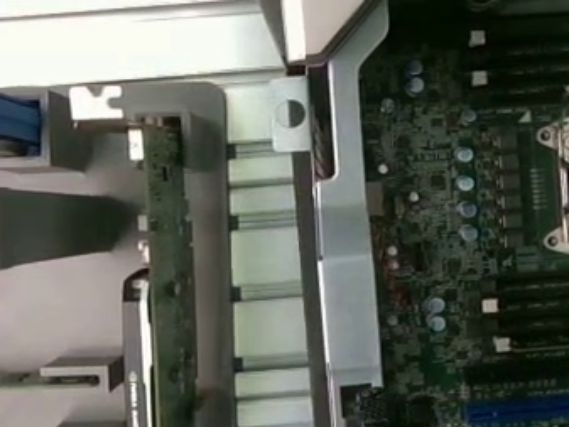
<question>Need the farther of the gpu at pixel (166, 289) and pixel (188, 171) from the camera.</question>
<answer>pixel (188, 171)</answer>
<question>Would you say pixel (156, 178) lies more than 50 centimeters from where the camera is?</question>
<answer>no</answer>
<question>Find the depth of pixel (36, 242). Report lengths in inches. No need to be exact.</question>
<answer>11 inches</answer>
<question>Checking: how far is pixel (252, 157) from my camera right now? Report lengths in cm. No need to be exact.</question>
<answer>37 centimeters</answer>
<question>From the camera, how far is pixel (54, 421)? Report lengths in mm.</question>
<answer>380 millimeters</answer>
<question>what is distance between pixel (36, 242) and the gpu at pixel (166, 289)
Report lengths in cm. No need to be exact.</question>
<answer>6 centimeters</answer>
